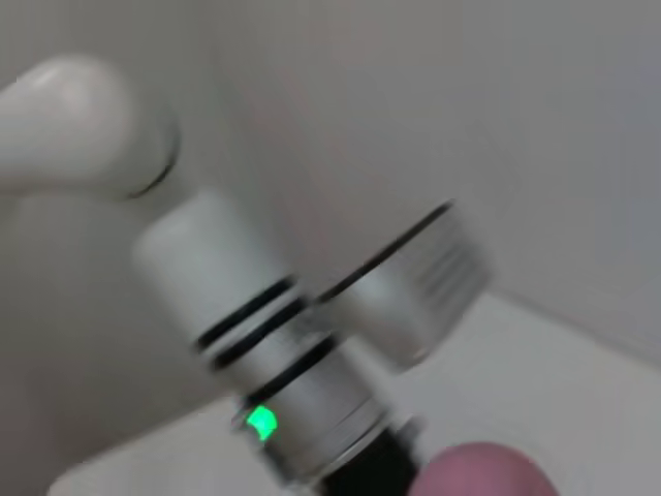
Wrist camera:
please estimate depth for the surface at (220, 152)
I need it in inches.

50.5 inches

Estimate depth: the surface at (612, 114). I need it in inches.

20.3 inches

Can you measure the surface at (565, 169) to the surface at (493, 355) (inches)?

9.2 inches

Say the depth of the surface at (565, 169). I need it in inches.

23.2 inches

From this vantage point, how far off is the surface at (493, 355) (inches)?

28.0 inches

Report the depth value at the surface at (490, 233). I need it in inches.

29.4 inches

Check whether the distance from the camera to the surface at (370, 178) is below 18 inches. Reply YES or NO.

NO

